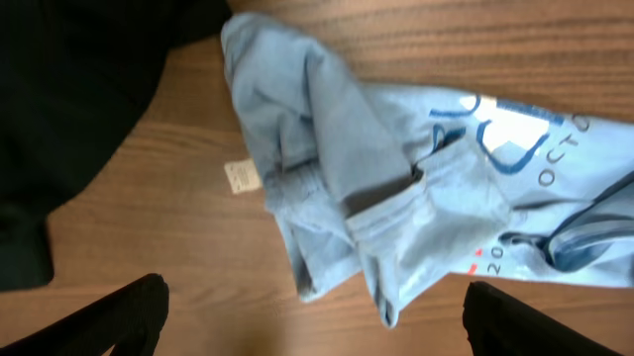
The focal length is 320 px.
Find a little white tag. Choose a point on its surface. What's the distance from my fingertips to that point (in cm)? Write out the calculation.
Where the fingertips would meet: at (315, 292), depth: about 9.5 cm
Little white tag: at (241, 171), depth: about 25.1 cm
Forward = object depth - fingertip depth = 25.1 - 9.5 = 15.6 cm
Right of the fingertips: about -5.9 cm
Down from the fingertips: about -3.9 cm
Straight-line distance = sqrt(forward^2 + right^2 + down^2) = sqrt(15.6^2 + (-5.9)^2 + (-3.9)^2) = 17.1 cm
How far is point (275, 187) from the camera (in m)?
0.228
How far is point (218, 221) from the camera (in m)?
0.271
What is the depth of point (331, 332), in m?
0.354
